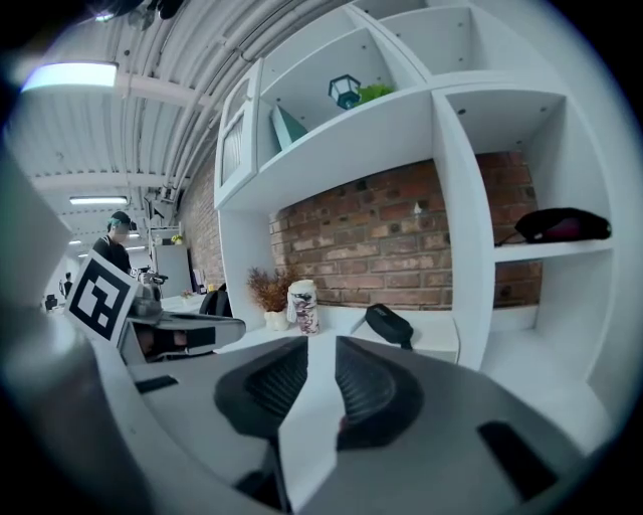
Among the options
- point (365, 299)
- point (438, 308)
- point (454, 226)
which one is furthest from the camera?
point (365, 299)

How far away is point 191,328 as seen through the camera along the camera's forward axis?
0.387 ft

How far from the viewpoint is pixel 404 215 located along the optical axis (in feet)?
1.469

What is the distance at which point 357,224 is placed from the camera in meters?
0.539

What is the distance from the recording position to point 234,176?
1.270 feet

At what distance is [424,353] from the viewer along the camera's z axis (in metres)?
0.236

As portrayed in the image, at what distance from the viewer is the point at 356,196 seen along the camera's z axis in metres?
0.527

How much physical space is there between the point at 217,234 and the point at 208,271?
1.740 feet

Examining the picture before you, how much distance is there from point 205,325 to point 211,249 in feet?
5.222

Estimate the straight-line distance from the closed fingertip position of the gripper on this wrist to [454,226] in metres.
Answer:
0.351

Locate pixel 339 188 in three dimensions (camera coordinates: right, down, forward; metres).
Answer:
(0.063, -0.275, 0.559)

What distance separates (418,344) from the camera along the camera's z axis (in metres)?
0.250

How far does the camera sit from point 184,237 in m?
2.128

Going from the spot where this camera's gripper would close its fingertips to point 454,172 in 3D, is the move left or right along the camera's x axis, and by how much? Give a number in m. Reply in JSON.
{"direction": "right", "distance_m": 0.225}

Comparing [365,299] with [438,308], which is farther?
[365,299]

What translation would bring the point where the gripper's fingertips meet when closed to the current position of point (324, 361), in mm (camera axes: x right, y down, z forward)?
(10, 214, 247)

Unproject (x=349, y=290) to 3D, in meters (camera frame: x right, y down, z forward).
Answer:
(0.103, 0.122, 0.582)

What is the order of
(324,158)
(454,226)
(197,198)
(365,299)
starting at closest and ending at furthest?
(454,226)
(324,158)
(365,299)
(197,198)

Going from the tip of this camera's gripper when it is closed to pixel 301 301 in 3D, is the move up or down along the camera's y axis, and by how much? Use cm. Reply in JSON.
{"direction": "down", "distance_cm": 8.2}

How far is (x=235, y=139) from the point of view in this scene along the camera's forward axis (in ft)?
1.337

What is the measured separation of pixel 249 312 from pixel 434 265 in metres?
0.701

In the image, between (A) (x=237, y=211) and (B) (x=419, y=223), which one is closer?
(B) (x=419, y=223)

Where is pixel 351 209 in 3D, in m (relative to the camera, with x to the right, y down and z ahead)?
(0.105, -0.183, 0.544)

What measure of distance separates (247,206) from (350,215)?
0.404 m

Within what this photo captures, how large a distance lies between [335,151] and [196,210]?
218.0cm

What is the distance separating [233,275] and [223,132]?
1.982ft

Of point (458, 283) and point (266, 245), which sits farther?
point (266, 245)
